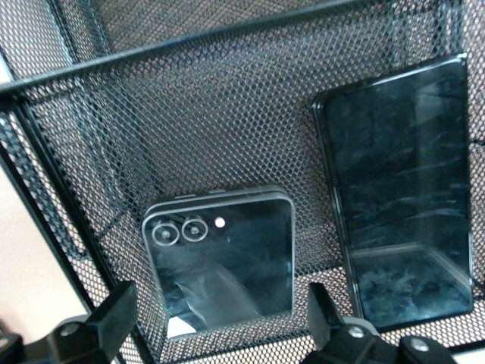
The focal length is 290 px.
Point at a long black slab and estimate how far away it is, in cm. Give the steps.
Location: (402, 189)
Edges: (335, 209), (469, 183)
Size in pixels = sqrt((469 - 335)^2 + (209 - 183)^2) = 136 px
Physical size: about 7.1 cm
Depth = focal length * physical size / size in pixels = 290 * 7.1 / 136 = 15.1 cm
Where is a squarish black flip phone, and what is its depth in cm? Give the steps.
Location: (220, 262)
Edges: (153, 270), (292, 250)
Size in pixels = sqrt((292 - 153)^2 + (270 - 250)^2) = 140 px
Physical size: about 7.9 cm
Depth = focal length * physical size / size in pixels = 290 * 7.9 / 140 = 16.4 cm
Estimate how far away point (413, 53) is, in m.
0.23
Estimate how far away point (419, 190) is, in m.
0.15
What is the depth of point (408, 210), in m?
0.16
